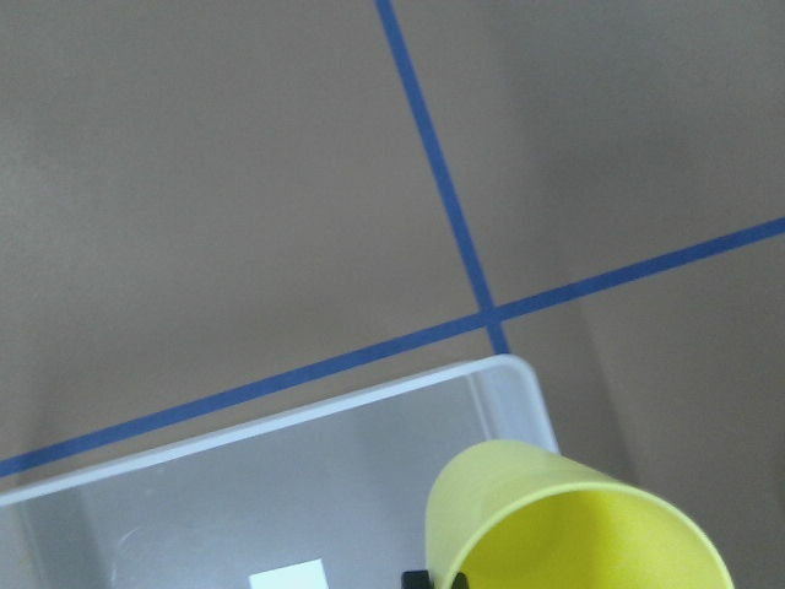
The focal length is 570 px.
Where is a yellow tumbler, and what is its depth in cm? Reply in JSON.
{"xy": [578, 528], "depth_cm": 22.3}
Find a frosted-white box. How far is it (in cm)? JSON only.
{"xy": [245, 479], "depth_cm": 35.1}
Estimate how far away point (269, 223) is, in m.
0.358
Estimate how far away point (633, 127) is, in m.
0.365
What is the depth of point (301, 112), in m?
0.361
